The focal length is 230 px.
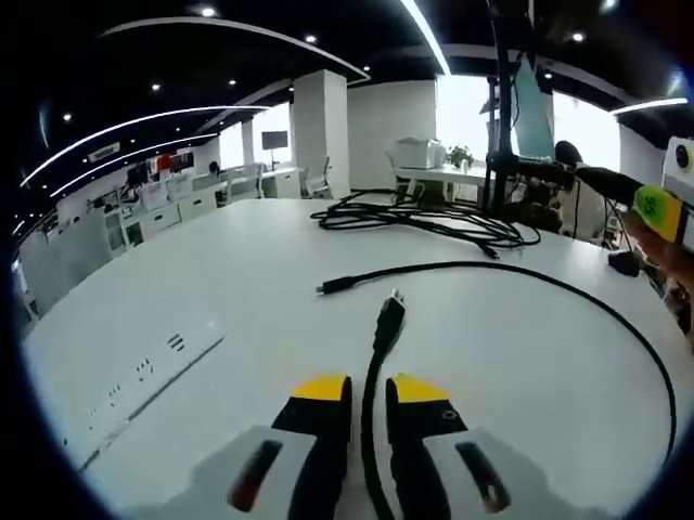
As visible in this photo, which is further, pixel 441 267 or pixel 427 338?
pixel 441 267

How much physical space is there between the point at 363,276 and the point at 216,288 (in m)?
0.17

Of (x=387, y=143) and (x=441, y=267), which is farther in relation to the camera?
(x=387, y=143)

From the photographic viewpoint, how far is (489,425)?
88mm

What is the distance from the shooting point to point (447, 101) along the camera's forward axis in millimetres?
3198

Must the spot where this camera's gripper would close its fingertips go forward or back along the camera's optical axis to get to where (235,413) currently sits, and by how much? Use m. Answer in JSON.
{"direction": "back", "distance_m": 0.027}

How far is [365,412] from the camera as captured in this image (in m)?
0.10

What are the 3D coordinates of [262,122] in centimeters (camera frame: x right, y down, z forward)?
(-258.1, -366.5, 456.0)

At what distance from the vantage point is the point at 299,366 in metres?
0.13

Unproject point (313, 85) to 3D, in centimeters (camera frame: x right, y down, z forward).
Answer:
(-85.9, -310.0, 291.5)

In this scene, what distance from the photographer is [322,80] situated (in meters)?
2.82

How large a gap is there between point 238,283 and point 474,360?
239 millimetres

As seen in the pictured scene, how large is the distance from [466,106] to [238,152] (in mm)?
5793

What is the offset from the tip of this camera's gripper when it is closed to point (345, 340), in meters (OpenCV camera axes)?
(-0.011, 0.002, 0.031)

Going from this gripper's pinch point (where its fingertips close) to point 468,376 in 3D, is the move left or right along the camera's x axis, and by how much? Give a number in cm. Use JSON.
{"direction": "right", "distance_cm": 6.8}

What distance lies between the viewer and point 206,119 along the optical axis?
3.98m

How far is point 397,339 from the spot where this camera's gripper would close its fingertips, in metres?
0.04

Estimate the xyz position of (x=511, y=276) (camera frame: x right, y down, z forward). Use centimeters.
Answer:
(16.6, 1.1, 22.0)

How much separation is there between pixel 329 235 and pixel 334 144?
3.80 meters

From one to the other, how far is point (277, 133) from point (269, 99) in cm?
173.1

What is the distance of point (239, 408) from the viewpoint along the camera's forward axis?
0.330 ft

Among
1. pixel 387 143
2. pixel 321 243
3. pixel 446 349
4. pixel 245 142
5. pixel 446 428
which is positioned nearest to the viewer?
pixel 446 428

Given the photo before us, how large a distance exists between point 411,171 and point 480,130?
2.73 metres

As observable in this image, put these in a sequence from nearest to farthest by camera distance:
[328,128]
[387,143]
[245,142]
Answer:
[328,128] → [387,143] → [245,142]

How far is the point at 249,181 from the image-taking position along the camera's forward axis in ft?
6.70

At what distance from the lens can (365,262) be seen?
262mm

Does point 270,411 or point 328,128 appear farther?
point 328,128
